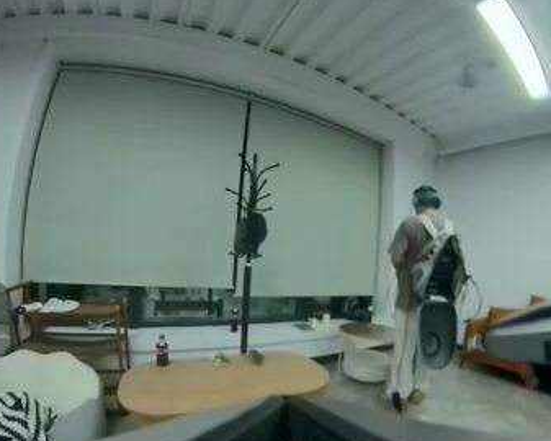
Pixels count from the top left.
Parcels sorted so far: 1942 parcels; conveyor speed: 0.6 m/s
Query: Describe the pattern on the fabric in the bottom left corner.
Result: It has black and white zebra-like stripes.
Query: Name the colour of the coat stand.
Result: Black.
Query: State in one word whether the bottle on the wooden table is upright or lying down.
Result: Upright
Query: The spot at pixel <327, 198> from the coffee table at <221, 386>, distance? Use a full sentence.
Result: The actual distance between the spot at pixel <327, 198> and the coffee table at <221, 386> is close to 2.00 m.
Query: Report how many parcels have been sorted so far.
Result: So far, 1942 parcels have been sorted.
